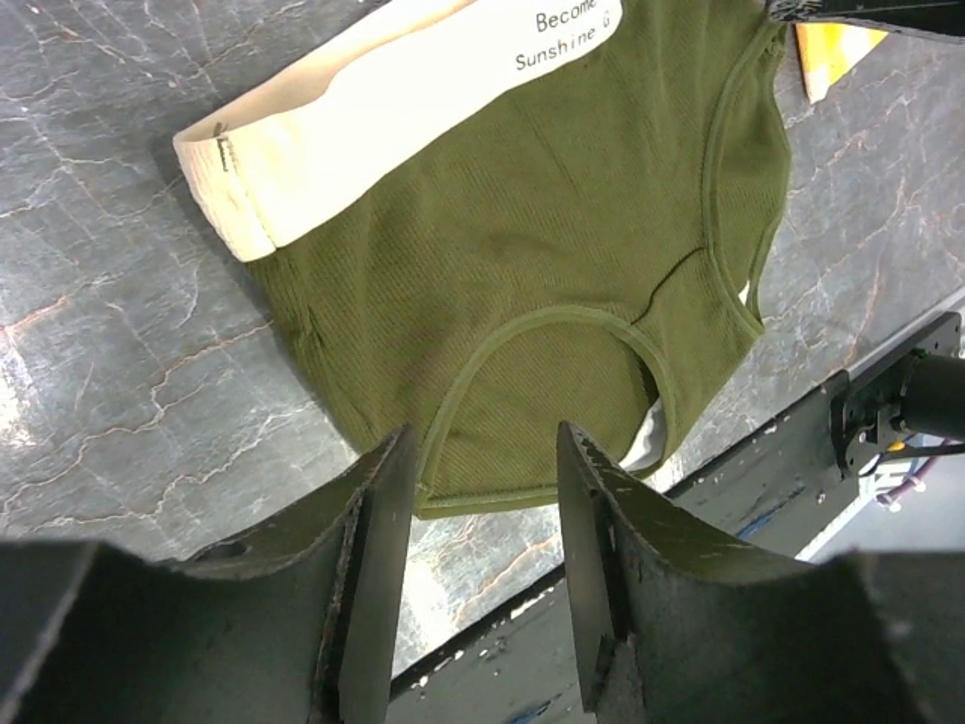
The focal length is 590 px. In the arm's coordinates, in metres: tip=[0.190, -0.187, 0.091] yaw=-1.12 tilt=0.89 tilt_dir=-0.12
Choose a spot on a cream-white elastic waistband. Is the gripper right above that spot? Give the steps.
Cream-white elastic waistband: pixel (276, 162)
Spot straight below the gripper: (365, 386)
Gap right in the picture ≈ -0.033 m
Gap up in the picture ≈ 0.072 m
Picture right, in the arm's axes = (cos(yaw), sin(yaw)) = (cos(-1.12), sin(-1.12)) = (0.436, -0.900)
Picture up, in the arm's axes = (-sin(yaw), cos(yaw)) = (0.900, 0.436)
Move = gap right * picture right + gap up * picture up = -0.033 * (0.436, -0.900) + 0.072 * (0.900, 0.436) = (0.050, 0.061) m
Target = tip + move = (0.190, -0.187) + (0.050, 0.061) = (0.240, -0.126) m
Distance to move = sqrt(0.050^2 + 0.061^2) = 0.079 m
Lined up (within 0.02 m)? 0.079 >= 0.02, so no
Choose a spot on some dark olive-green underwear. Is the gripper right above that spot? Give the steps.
Dark olive-green underwear: pixel (545, 267)
Spot straight below the gripper: (365, 386)
Gap right in the picture ≈ 0.081 m
Gap up in the picture ≈ 0.042 m
Picture right, in the arm's axes = (cos(yaw), sin(yaw)) = (cos(-1.12), sin(-1.12)) = (0.436, -0.900)
Picture up, in the arm's axes = (-sin(yaw), cos(yaw)) = (0.900, 0.436)
Move = gap right * picture right + gap up * picture up = 0.081 * (0.436, -0.900) + 0.042 * (0.900, 0.436) = (0.073, -0.055) m
Target = tip + move = (0.190, -0.187) + (0.073, -0.055) = (0.263, -0.242) m
Distance to move = sqrt(0.073^2 + (-0.055)^2) = 0.091 m
Lined up (within 0.02 m)? 0.091 >= 0.02, so no
